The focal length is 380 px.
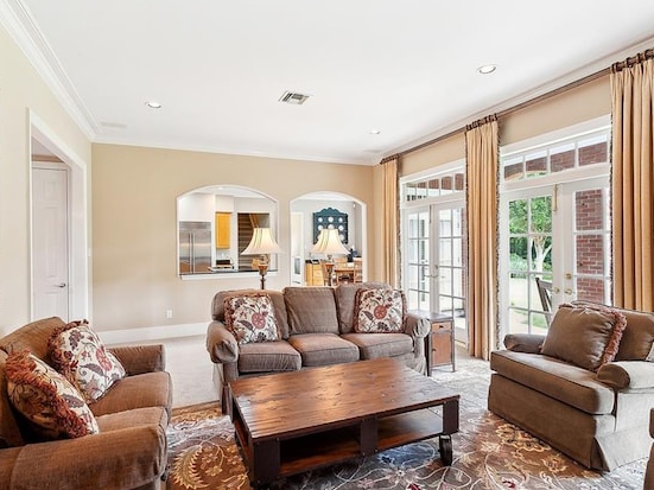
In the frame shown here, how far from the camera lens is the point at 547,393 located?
2469mm

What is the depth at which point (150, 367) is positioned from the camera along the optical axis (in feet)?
8.84

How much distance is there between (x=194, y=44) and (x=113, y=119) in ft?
7.44

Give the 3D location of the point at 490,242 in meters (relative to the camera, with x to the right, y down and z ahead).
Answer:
(1.84, -0.03, 4.28)

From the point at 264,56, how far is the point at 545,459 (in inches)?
136

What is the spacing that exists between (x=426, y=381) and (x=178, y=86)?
10.9 feet

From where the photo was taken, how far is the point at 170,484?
6.99 ft

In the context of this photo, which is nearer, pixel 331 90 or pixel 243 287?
pixel 331 90

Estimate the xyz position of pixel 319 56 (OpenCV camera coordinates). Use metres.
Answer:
(-0.06, -1.51, 3.05)

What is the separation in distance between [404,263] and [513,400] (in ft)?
11.1

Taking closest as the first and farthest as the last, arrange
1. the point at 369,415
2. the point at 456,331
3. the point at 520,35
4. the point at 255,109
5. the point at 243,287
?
the point at 369,415 → the point at 520,35 → the point at 255,109 → the point at 456,331 → the point at 243,287

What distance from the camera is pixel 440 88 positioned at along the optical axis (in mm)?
3737

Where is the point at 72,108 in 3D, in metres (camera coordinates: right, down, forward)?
(-2.64, -1.42, 3.95)

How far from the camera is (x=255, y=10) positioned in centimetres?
243

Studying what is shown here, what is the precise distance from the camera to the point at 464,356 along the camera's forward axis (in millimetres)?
4533

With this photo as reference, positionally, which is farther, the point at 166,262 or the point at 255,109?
the point at 166,262

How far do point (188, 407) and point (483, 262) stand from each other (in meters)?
3.39

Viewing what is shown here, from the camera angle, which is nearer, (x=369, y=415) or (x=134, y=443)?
(x=134, y=443)

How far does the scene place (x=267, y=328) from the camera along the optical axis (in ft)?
11.5

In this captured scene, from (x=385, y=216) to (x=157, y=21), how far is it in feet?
14.5

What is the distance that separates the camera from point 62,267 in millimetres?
4559

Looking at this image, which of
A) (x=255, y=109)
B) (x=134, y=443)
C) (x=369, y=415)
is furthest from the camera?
(x=255, y=109)

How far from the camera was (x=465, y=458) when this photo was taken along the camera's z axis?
7.77 ft
